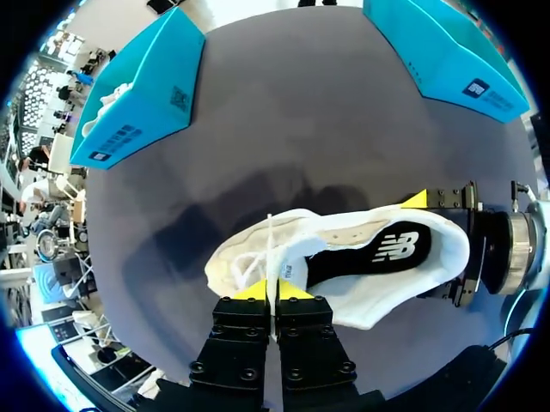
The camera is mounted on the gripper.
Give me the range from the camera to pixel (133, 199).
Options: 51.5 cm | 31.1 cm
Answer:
31.1 cm
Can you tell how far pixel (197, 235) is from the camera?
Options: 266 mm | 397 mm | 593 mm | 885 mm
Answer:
266 mm
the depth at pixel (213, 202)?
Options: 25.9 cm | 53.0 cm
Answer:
25.9 cm
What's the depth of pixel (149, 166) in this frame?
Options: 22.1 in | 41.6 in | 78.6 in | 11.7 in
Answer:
11.7 in
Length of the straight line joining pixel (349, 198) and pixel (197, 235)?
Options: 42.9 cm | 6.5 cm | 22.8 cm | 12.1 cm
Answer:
22.8 cm
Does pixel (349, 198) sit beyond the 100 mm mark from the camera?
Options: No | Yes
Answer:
Yes
